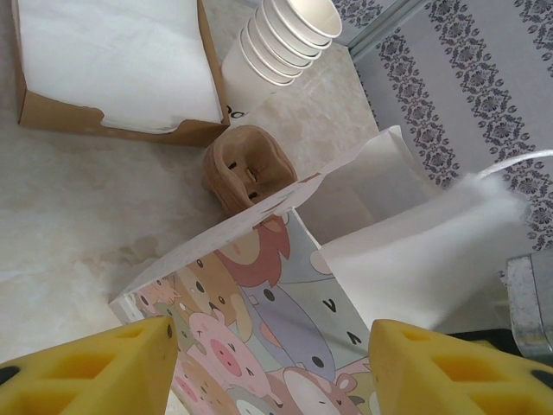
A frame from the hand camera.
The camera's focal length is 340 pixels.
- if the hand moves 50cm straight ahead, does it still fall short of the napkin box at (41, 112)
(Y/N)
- N
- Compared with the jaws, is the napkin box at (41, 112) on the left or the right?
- left
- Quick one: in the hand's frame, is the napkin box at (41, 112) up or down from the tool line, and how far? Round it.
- up by 2cm
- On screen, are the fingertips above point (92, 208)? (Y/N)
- N
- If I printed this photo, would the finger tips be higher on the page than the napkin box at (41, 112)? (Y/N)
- N
